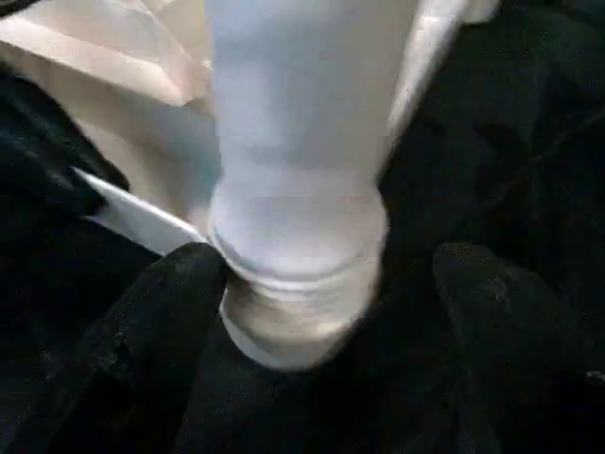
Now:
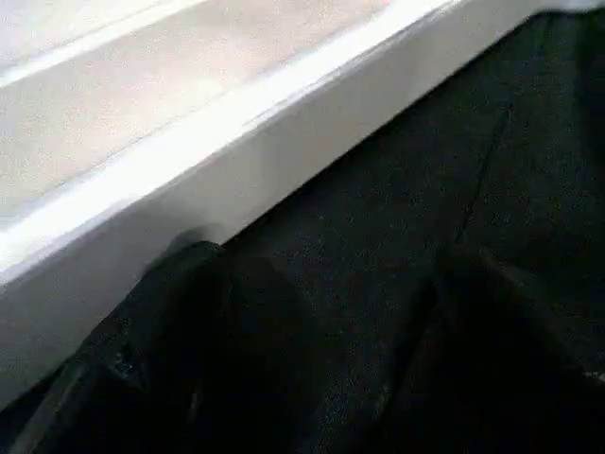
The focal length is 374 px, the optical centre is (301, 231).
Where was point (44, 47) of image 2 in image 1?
[179, 77]
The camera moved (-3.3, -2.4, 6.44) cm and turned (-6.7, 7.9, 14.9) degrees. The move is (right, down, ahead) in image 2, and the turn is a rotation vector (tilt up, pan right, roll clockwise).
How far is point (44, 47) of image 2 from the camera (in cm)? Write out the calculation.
In image 1: (179, 77)
Lens distortion: small
With the camera's turn undone = (179, 77) rotated by (6.7, -7.9, -14.9) degrees = (64, 60)
Disparity in x = 64 - 44 = 20 px
Pixels from centre = 64 - 301 = -237 px
Depth = (focal length * move right - pixels from centre * move ahead) / disparity = (374 * (-3.3) - (-237) * 6.44) / 20 = (-1234.2 - (-1526.28)) / 20 = 292.08 / 20 = 14.6 cm
